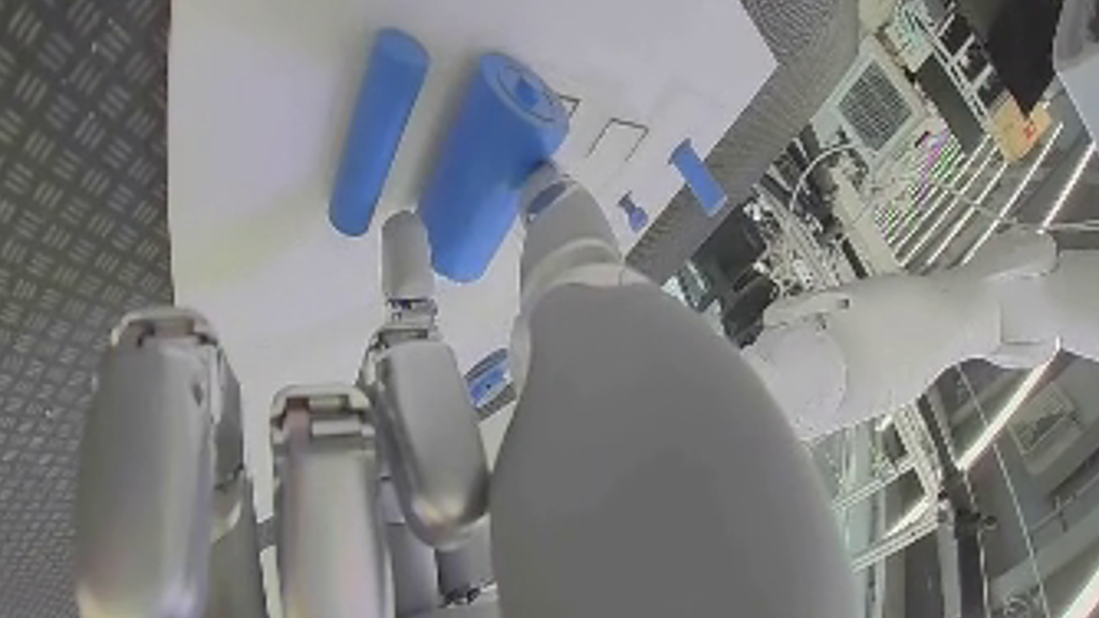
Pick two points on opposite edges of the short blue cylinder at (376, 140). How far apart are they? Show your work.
Actual size ≈ 5.1 cm
Endpoints: (351, 236), (405, 32)
Size in the image = √((405 − 351)² + (236 − 32)²) = 211 px
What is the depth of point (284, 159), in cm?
11.0
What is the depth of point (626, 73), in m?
0.18
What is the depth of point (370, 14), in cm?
9.5
